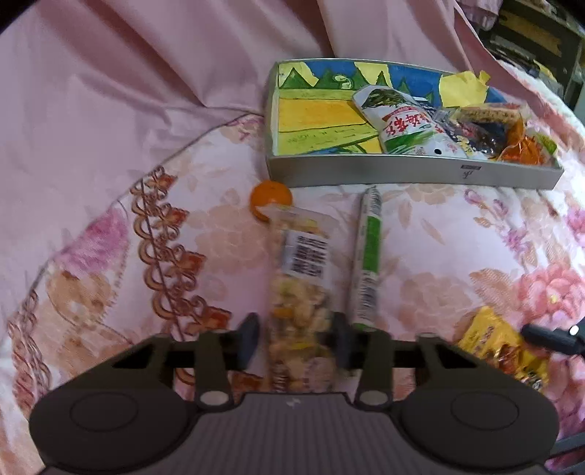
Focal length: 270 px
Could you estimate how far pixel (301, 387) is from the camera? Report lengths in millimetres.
122
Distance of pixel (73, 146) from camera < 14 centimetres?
nope
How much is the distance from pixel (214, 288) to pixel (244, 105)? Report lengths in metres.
0.256
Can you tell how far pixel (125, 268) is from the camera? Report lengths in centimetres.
18.6
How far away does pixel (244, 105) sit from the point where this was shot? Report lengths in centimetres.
31.3
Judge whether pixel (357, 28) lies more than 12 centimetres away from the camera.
yep
